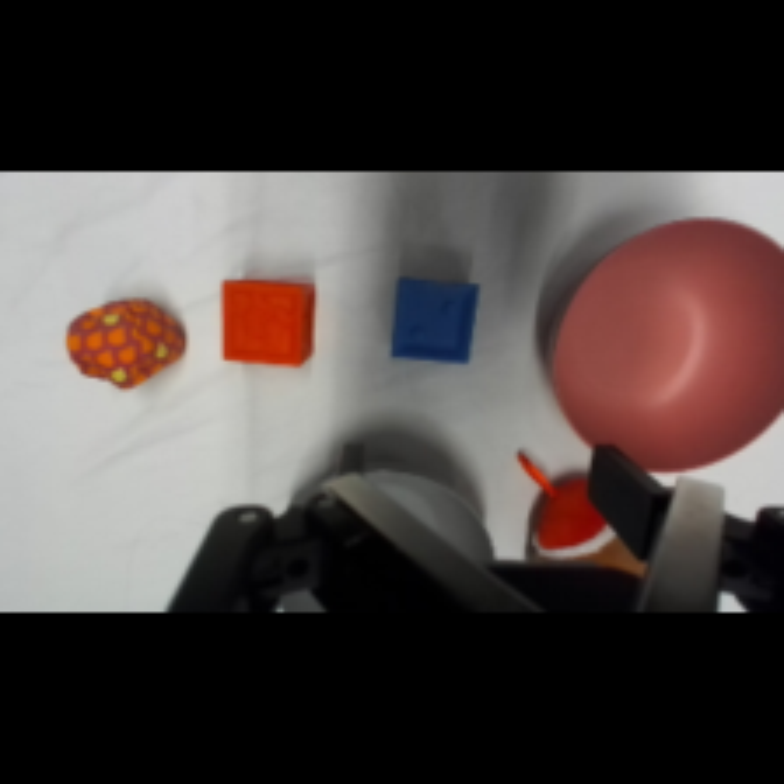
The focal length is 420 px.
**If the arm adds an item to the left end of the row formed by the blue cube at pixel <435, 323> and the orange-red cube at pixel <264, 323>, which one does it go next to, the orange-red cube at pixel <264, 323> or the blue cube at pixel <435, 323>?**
The orange-red cube

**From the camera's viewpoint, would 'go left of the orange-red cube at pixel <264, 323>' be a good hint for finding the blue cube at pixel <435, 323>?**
No

